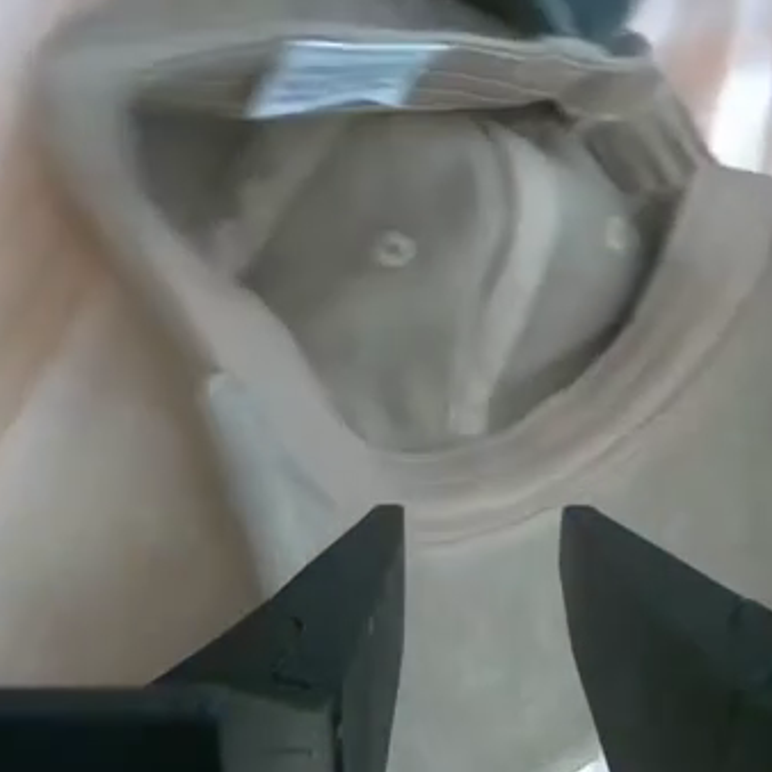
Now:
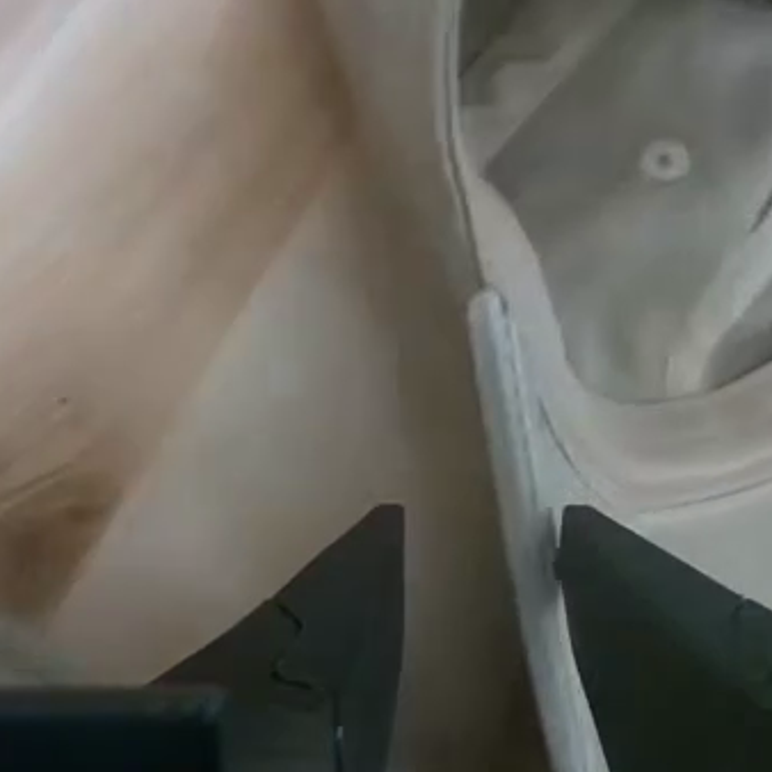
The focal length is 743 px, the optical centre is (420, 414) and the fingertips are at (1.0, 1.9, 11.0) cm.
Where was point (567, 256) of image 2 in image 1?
[325, 336]
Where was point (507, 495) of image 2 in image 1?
[252, 557]
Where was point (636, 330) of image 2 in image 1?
[406, 390]
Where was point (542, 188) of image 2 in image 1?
[292, 282]
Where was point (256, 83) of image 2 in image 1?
[15, 224]
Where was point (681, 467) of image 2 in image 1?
[471, 501]
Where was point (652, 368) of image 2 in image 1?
[430, 420]
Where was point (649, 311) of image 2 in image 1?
[412, 373]
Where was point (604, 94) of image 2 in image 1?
[334, 199]
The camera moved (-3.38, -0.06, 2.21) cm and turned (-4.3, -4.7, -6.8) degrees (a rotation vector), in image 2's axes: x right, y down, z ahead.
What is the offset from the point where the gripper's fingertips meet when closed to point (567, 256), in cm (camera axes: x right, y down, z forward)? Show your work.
In image 1: (325, 336)
Lens distortion: small
Corrected for the turn = (325, 336) rotated by (4.3, 4.7, 6.8) degrees = (399, 273)
Shift in x = 399 - 567 = -168 px
Pixels from centre = 399 - 420 = -21 px
Depth = (focal length × move right - pixels from centre × move ahead) / shift = (743 × (-3.38) - (-21) × 2.21) / (-168) = (-2511.34 - (-46.41)) / (-168) = -2464.93 / (-168) = 14.7 cm
Right of the camera = (x - centre x) × depth / focal length = (567 - 420) × 14.7 / 743 = 2.9 cm
Down from the camera = (y - centre y) × depth / focal length = (256 - 414) × 14.7 / 743 = -3.1 cm
From the fingertips = (right, down, depth) - fingertips = (2.9, -3.1, 14.7) - (1.0, 1.9, 11.0) = (1.9, -5.0, 3.7) cm
Is that point where the fingertips would close? no
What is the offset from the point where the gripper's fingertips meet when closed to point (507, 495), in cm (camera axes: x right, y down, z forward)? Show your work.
In image 1: (252, 557)
Lens distortion: small
Corrected for the turn = (252, 557) rotated by (4.3, 4.7, 6.8) degrees = (304, 482)
Shift in x = 304 - 507 = -203 px
Pixels from centre = 304 - 420 = -116 px
Depth = (focal length × move right - pixels from centre × move ahead) / shift = (743 × (-3.38) - (-116) × 2.21) / (-203) = (-2511.34 - (-256.36)) / (-203) = -2254.98 / (-203) = 11.1 cm
Right of the camera = (x - centre x) × depth / focal length = (507 - 420) × 11.1 / 743 = 1.3 cm
Down from the camera = (y - centre y) × depth / focal length = (495 - 414) × 11.1 / 743 = 1.2 cm
From the fingertips = (right, down, depth) - fingertips = (1.3, 1.2, 11.1) - (1.0, 1.9, 11.0) = (0.3, -0.7, 0.1) cm
Is that point where the fingertips would close? yes
